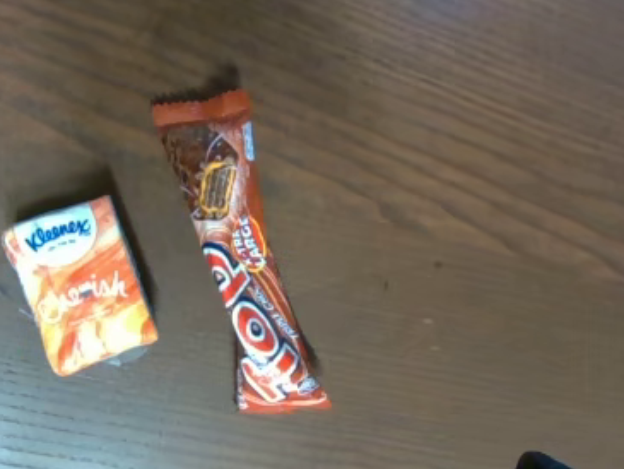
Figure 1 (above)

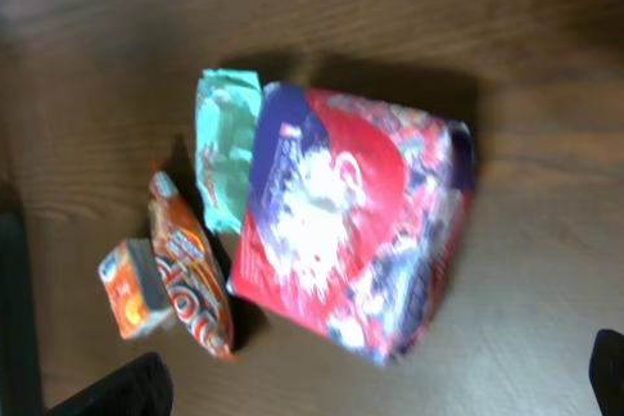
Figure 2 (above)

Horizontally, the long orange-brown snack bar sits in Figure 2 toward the left.
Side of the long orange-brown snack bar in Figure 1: left.
